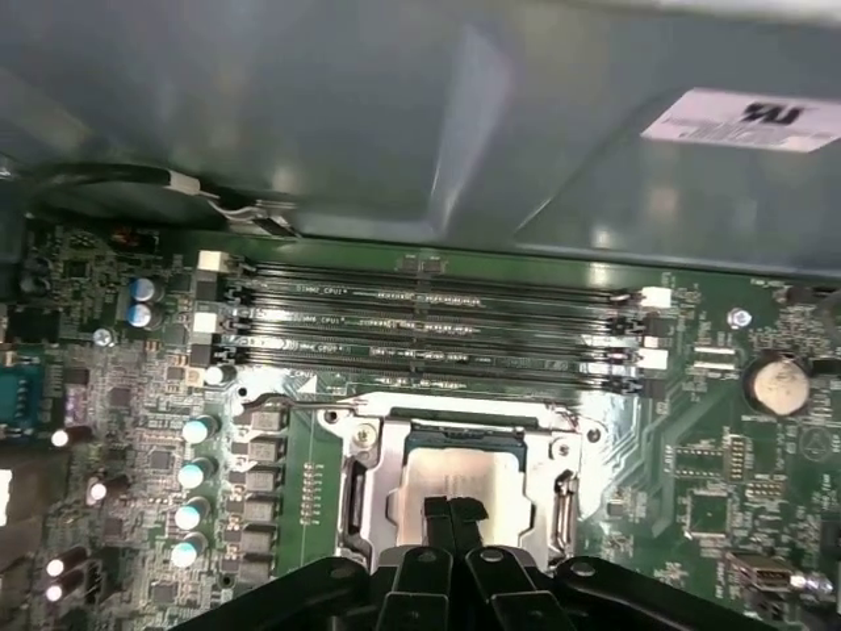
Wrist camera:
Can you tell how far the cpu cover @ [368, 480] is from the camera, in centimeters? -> 17.8
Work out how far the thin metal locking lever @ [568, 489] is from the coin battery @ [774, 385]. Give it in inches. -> 3.3
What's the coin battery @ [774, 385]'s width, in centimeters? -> 2.3
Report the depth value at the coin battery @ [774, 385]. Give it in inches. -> 7.3
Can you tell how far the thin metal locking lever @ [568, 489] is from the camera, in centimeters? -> 18.0
